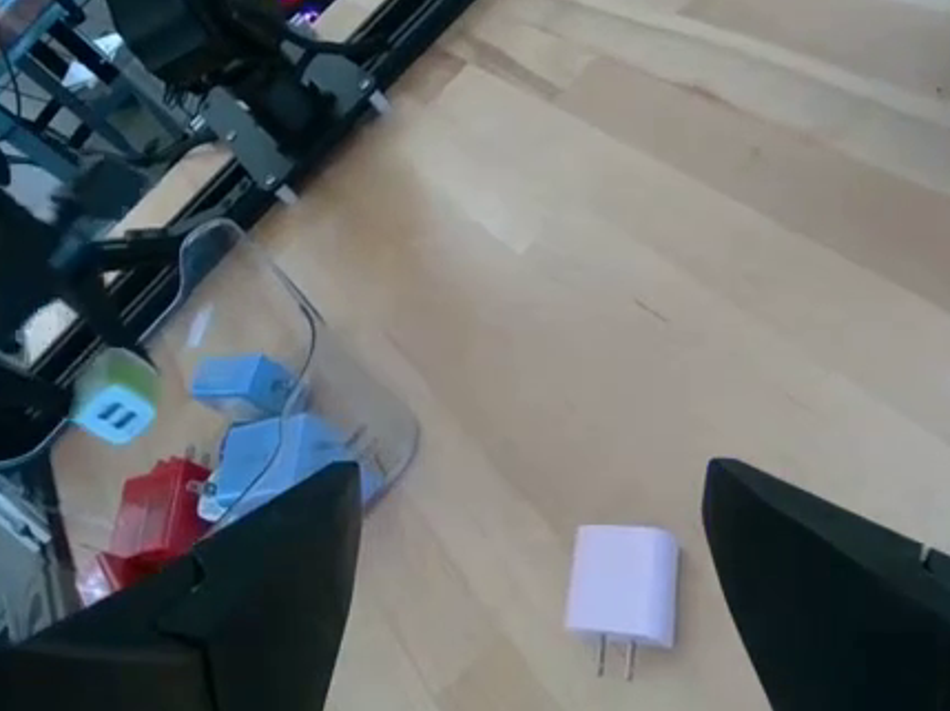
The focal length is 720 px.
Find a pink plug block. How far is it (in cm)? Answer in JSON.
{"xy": [627, 585], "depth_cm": 29.0}
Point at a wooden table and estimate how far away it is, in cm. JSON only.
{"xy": [765, 264], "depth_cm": 35.4}
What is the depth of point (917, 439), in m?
0.285
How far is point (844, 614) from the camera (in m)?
0.073
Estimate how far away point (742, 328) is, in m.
0.344
